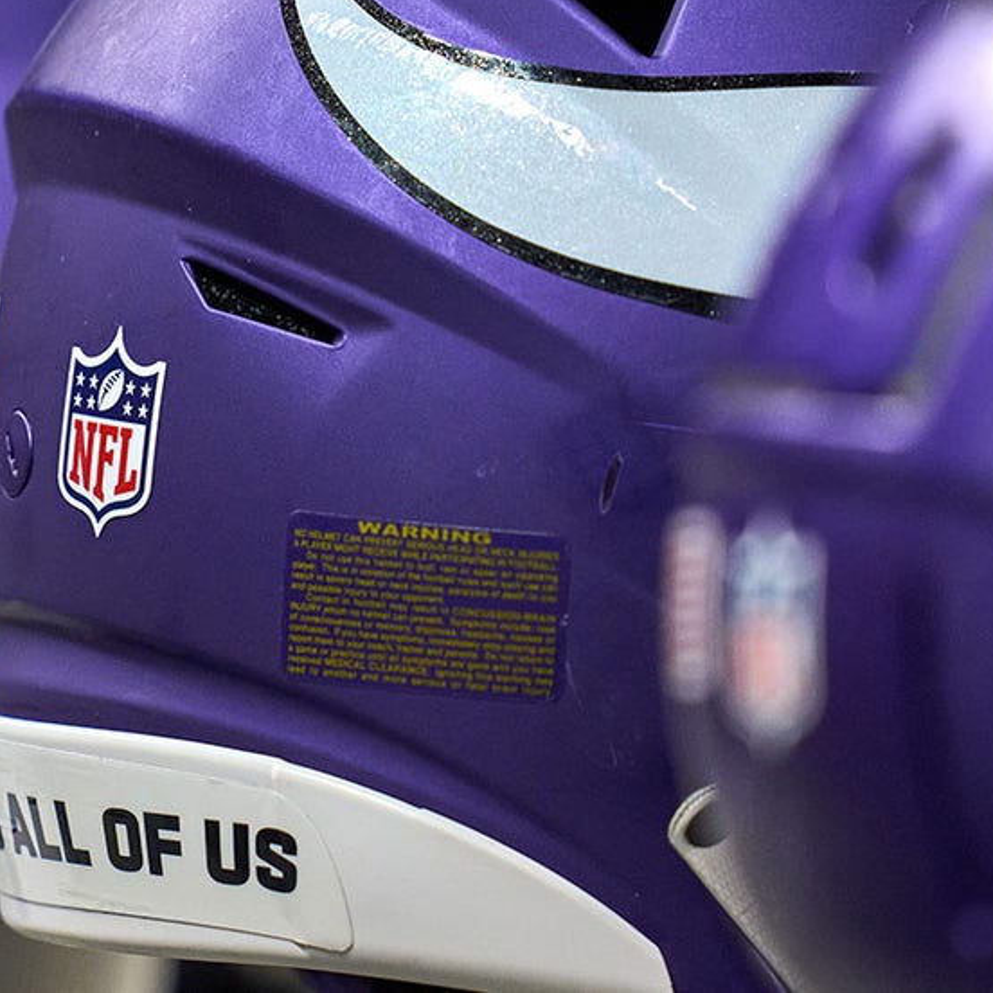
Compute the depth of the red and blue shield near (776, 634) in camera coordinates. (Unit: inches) 25 inches from the camera.
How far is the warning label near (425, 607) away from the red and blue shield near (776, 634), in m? Around 0.15 metres.
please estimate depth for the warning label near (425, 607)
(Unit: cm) I'd say 78 centimetres.
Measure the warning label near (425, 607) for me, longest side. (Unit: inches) About 2 inches, I think.
